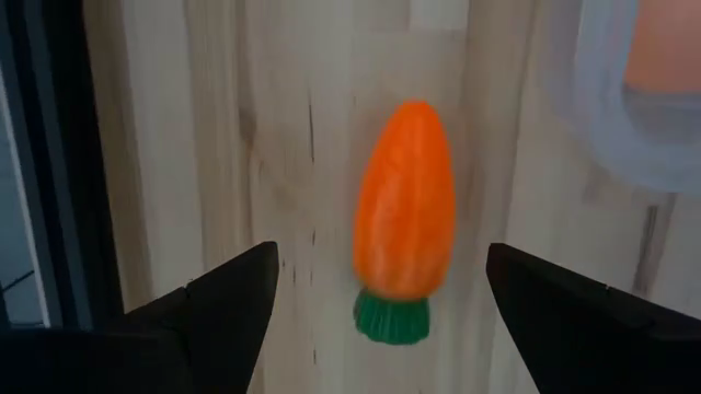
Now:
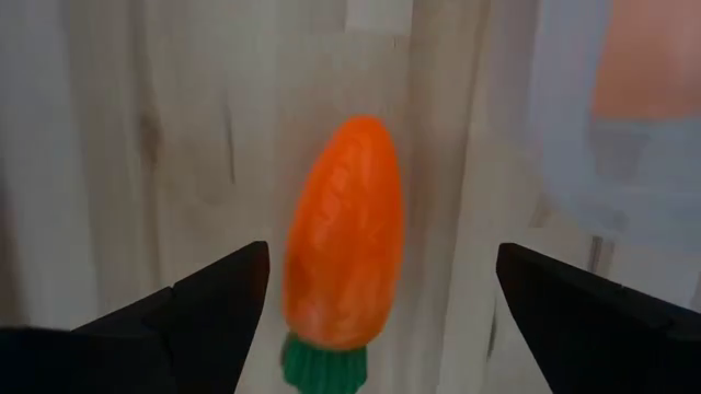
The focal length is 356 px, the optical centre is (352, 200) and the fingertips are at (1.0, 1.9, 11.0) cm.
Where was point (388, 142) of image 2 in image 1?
[437, 123]
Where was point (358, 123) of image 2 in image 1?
[412, 106]
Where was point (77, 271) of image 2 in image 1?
[188, 243]
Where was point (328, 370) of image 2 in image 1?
[392, 318]
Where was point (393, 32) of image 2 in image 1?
[451, 28]
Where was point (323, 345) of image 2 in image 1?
[388, 295]
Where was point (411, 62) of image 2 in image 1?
[467, 54]
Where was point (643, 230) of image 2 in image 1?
out of view
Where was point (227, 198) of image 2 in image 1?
[308, 177]
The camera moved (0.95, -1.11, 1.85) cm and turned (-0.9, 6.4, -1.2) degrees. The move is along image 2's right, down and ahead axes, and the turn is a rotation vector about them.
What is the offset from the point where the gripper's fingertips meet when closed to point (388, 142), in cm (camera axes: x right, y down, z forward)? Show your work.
Same point in image 1: (437, 123)
Lens distortion: small
With the camera's turn undone = (437, 123) rotated by (0.9, -6.4, 1.2) degrees = (398, 120)
Disparity in y = 120 − 142 = -22 px
Pixels from centre = 120 − 200 = -80 px
Depth = (focal length × move down − pixels from centre × move ahead) / disparity = (356 × (-1.11) − (-80) × 1.85) / (-22) = (-395.16 − (-148)) / (-22) = -247.16 / (-22) = 11.2 cm
Right of the camera = (x − centre x) × depth / focal length = (388 − 352) × 11.2 / 356 = 1.1 cm
Down from the camera = (y − centre y) × depth / focal length = (142 − 200) × 11.2 / 356 = -1.8 cm
Offset = (right, down, depth) − fingertips = (1.1, -1.8, 11.2) − (1.0, 1.9, 11.0) = (0.1, -3.7, 0.2) cm
Would closing now pinch that exact spot? no
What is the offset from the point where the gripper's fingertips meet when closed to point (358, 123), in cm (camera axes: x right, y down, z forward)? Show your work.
Same point in image 1: (412, 106)
Lens distortion: small
With the camera's turn undone = (412, 106) rotated by (0.9, -6.4, 1.2) degrees = (374, 102)
Disparity in y = 102 − 123 = -21 px
Pixels from centre = 102 − 200 = -98 px
Depth = (focal length × move down − pixels from centre × move ahead) / disparity = (356 × (-1.11) − (-98) × 1.85) / (-21) = (-395.16 − (-181.3)) / (-21) = -213.86 / (-21) = 10.2 cm
Right of the camera = (x − centre x) × depth / focal length = (358 − 352) × 10.2 / 356 = 0.2 cm
Down from the camera = (y − centre y) × depth / focal length = (123 − 200) × 10.2 / 356 = -2.2 cm
Offset = (right, down, depth) − fingertips = (0.2, -2.2, 10.2) − (1.0, 1.9, 11.0) = (-0.8, -4.1, -0.8) cm
Would closing now pinch that exact spot? no
